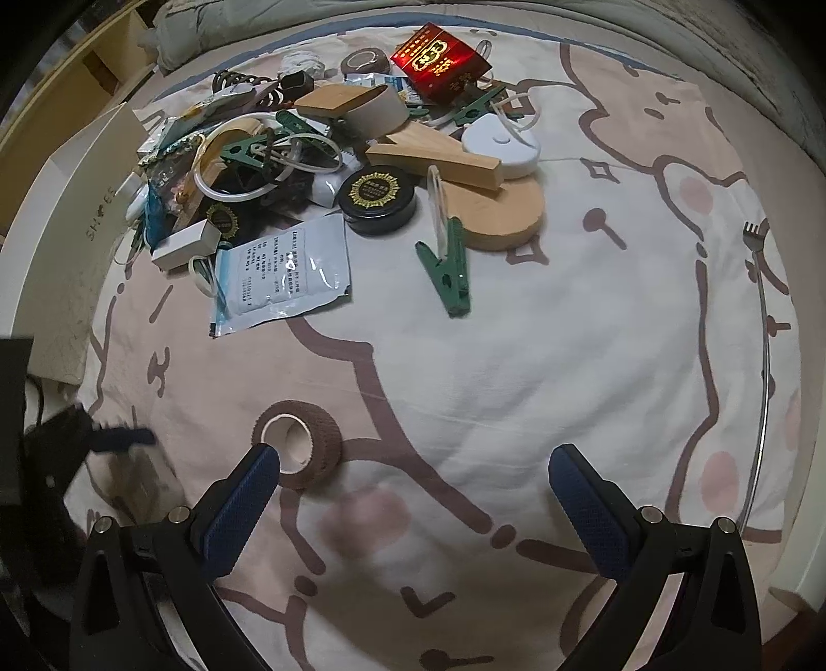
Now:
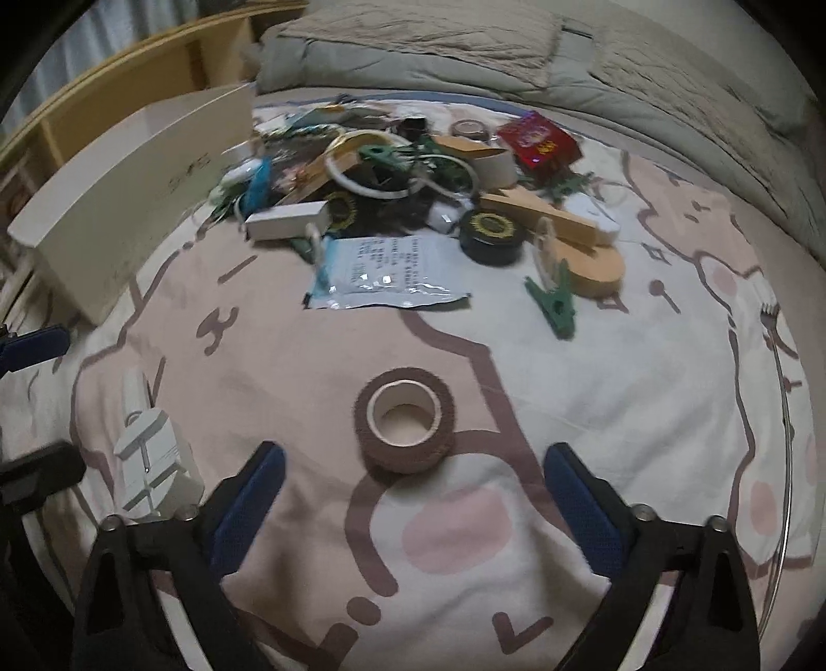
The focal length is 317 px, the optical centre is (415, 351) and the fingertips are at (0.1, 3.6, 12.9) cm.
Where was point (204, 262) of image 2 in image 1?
[135, 304]
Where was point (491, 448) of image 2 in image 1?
[376, 454]
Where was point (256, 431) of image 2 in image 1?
[203, 459]
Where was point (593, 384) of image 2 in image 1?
[487, 369]
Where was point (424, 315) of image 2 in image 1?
[309, 320]
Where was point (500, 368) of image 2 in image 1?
[379, 370]
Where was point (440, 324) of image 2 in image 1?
[324, 328]
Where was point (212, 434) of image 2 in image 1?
[176, 463]
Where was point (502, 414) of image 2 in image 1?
[383, 420]
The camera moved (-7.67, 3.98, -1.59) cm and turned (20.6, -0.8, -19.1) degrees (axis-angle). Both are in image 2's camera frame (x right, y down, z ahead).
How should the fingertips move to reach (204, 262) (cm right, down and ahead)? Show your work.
Match in image 1: (135, 304)
Lens distortion: too large to triangulate
Depth by eye ≈ 17.6 cm
Right of the camera ≈ -14.4 cm
Down from the camera ≈ -6.1 cm
From the fingertips = (right, down, depth) − fingertips = (-14.4, -6.1, 17.6) − (0.1, 3.6, 12.9) = (-14.5, -9.7, 4.7) cm
Between the fingers? no
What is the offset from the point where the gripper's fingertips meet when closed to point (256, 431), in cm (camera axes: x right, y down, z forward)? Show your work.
Match in image 1: (203, 459)
Lens distortion: too large to triangulate
Depth by eye ≈ 12.0 cm
Right of the camera ≈ -6.8 cm
Down from the camera ≈ 3.4 cm
From the fingertips = (right, down, depth) − fingertips = (-6.8, 3.4, 12.0) − (0.1, 3.6, 12.9) = (-6.9, -0.2, -0.9) cm
Between the fingers? no
